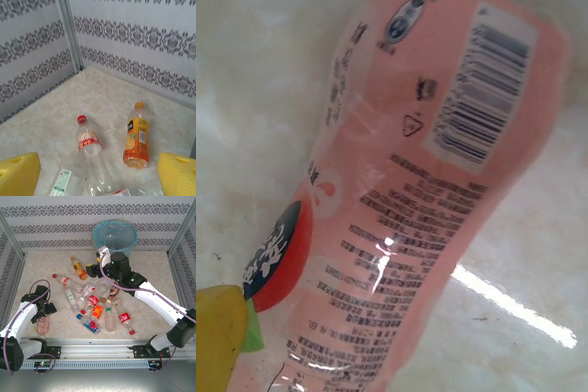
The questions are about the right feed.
The gripper should point straight at the pink-labelled bottle located at 424,162. How far must it move in each in-plane direction (m)?
=> right: 0.001 m and up: 0.035 m
What's the approach-axis offset to the pink-labelled bottle located at 424,162 from the fingertips (m)?
=> 0.012 m
